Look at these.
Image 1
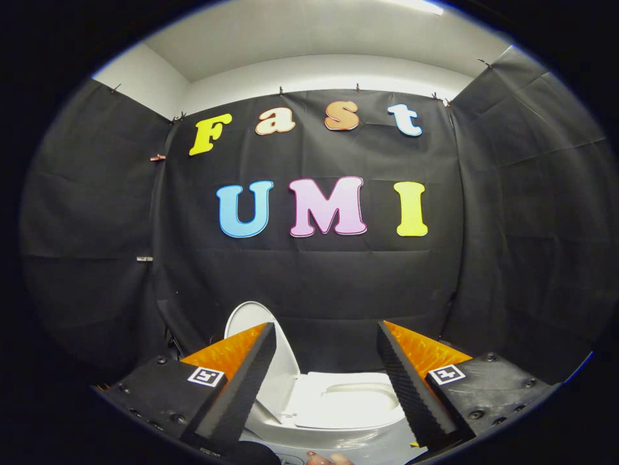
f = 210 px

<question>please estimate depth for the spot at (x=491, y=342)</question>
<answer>approximately 573 millimeters</answer>
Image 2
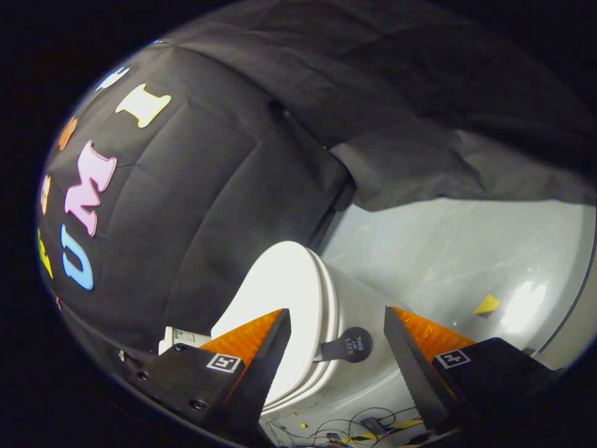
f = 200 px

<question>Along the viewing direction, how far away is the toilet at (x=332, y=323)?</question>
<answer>approximately 203 millimeters</answer>
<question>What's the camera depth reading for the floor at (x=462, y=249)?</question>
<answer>approximately 419 millimeters</answer>
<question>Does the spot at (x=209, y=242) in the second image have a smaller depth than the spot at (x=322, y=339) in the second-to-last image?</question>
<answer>yes</answer>
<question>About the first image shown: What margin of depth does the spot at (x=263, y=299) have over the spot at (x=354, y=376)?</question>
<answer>approximately 360 millimeters</answer>
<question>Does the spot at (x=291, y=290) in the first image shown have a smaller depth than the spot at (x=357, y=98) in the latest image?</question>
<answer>no</answer>
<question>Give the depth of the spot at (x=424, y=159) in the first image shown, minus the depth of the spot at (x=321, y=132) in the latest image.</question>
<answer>267 millimeters</answer>
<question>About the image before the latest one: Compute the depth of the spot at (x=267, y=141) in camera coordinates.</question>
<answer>approximately 1073 millimeters</answer>
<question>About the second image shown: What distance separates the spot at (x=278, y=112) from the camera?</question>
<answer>approximately 666 millimeters</answer>
